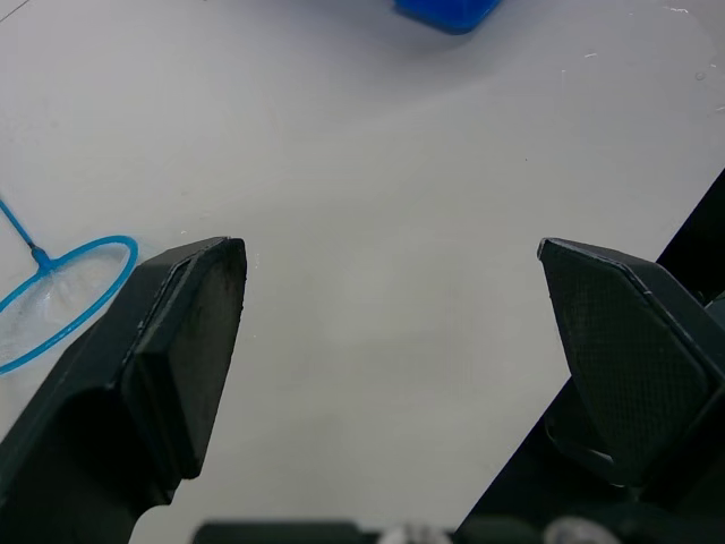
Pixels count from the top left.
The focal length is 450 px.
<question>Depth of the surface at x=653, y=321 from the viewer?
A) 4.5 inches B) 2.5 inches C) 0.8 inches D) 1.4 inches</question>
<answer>B)</answer>
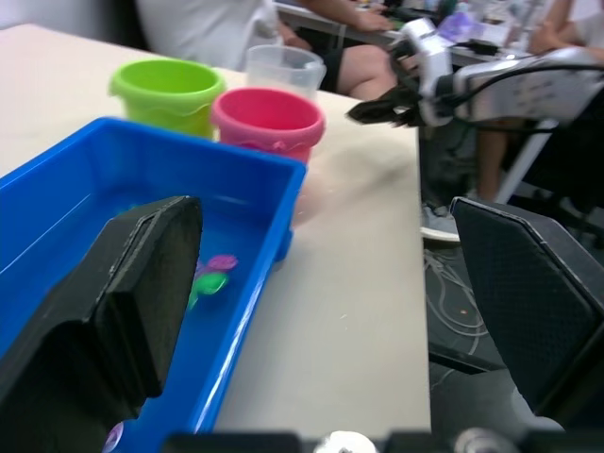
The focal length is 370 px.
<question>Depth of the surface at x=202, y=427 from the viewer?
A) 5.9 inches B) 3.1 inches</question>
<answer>A)</answer>
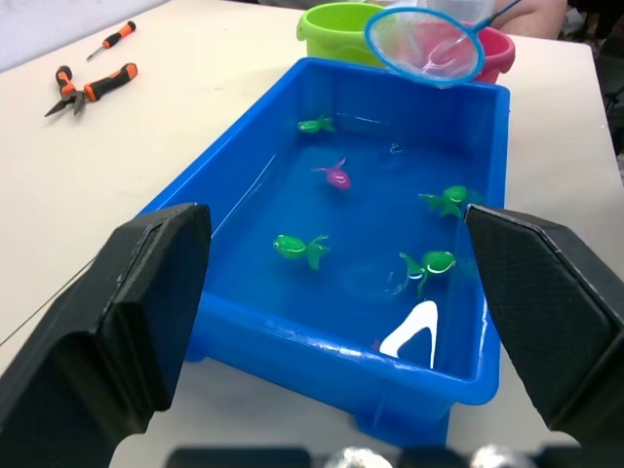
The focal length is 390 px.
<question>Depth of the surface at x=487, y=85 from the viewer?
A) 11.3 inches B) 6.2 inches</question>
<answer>A)</answer>
